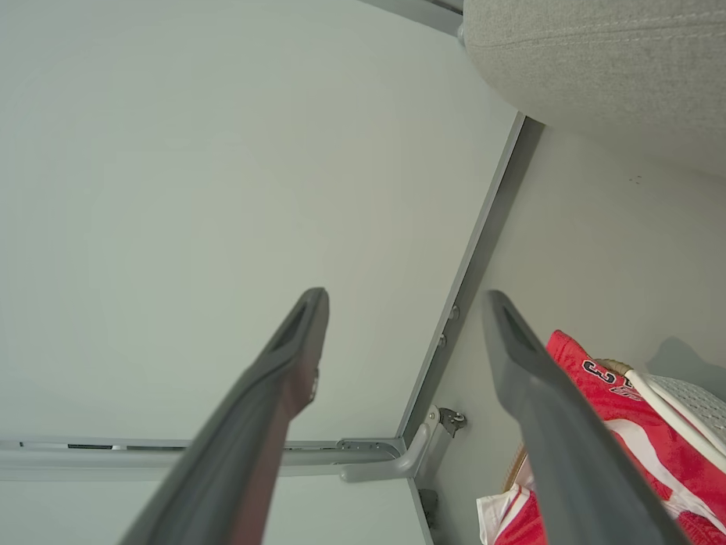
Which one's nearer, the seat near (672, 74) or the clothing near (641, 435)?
The seat, by the look of it.

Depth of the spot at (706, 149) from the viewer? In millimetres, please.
Roughly 218 mm from the viewpoint.

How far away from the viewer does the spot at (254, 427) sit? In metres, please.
About 0.074 m.

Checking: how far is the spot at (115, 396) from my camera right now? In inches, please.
That's 33.5 in.

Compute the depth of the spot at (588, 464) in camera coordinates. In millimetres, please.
Depth: 60 mm.

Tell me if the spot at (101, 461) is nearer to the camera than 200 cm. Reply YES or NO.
YES

